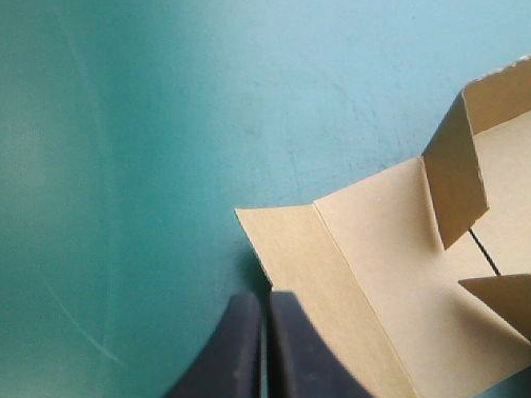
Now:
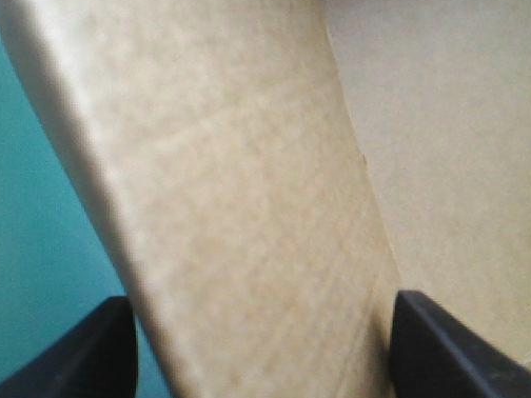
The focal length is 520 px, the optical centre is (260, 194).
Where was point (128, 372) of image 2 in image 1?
on the gripper
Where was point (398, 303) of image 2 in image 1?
on the gripper
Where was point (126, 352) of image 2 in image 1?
on the gripper
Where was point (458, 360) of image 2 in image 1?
on the gripper
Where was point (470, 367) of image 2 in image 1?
on the gripper
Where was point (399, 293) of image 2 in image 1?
on the gripper
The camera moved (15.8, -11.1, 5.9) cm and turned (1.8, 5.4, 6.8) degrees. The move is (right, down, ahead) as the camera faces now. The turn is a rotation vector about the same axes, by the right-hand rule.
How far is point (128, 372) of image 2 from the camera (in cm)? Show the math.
Match in image 1: it moves with the camera, so can't triangulate
Depth ≈ 11.0 cm
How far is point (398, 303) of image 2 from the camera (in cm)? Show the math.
Match in image 1: it moves with the camera, so can't triangulate
Depth ≈ 11.2 cm
